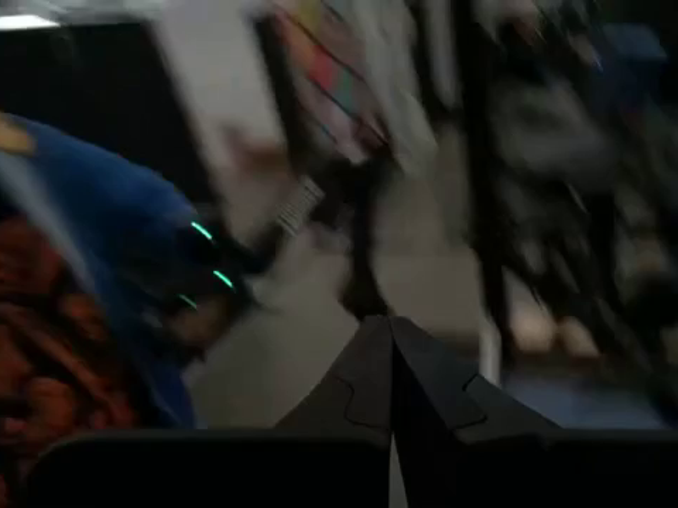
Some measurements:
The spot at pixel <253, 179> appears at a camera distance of 15.2 ft.
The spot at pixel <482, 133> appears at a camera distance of 2.0 ft.
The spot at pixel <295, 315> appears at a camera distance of 8.9 ft.
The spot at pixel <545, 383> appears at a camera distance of 2.4 ft.
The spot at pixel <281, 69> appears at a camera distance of 11.4 ft.
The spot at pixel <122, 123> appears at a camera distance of 7.9 ft.
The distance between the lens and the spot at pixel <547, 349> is 2.6 ft.
